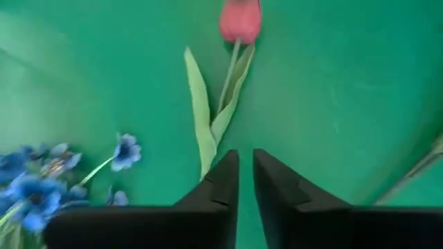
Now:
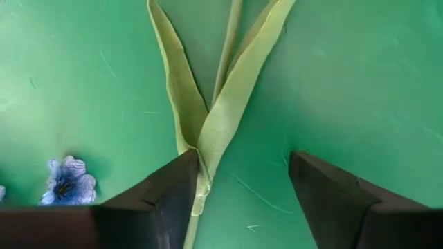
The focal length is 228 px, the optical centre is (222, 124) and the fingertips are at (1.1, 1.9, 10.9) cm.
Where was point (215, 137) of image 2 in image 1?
[216, 132]
